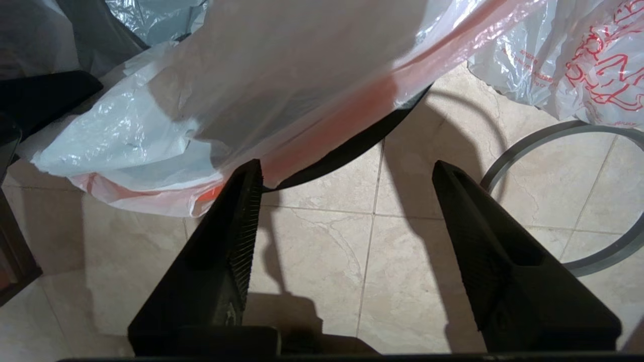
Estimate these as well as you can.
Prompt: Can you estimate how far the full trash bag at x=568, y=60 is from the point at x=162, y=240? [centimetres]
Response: 59.3 centimetres

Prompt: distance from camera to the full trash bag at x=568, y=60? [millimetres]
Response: 299 millimetres

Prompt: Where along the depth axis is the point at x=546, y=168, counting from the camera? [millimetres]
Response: 436 millimetres

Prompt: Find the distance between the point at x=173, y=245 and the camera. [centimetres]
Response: 54.5 centimetres

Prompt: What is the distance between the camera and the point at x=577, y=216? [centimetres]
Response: 46.5 centimetres

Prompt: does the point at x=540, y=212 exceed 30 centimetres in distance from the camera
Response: Yes

